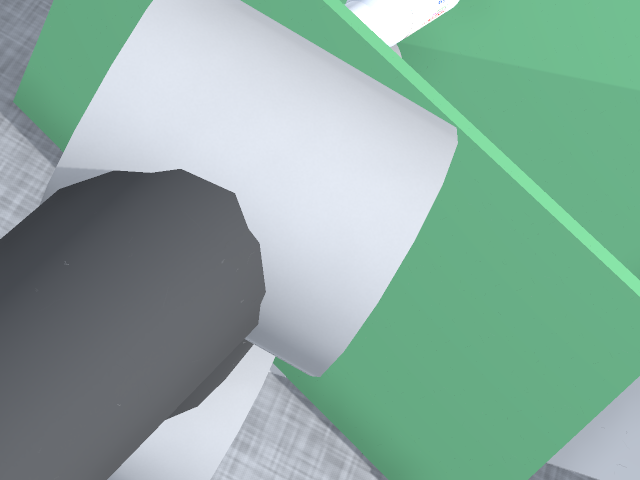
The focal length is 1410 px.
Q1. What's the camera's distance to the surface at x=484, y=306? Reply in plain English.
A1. Roughly 72.2 cm from the viewpoint.

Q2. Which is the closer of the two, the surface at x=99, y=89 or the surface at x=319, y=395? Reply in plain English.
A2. Should be the surface at x=99, y=89.

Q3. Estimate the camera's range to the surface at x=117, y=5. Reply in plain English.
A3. The surface at x=117, y=5 sits about 78.6 cm away.

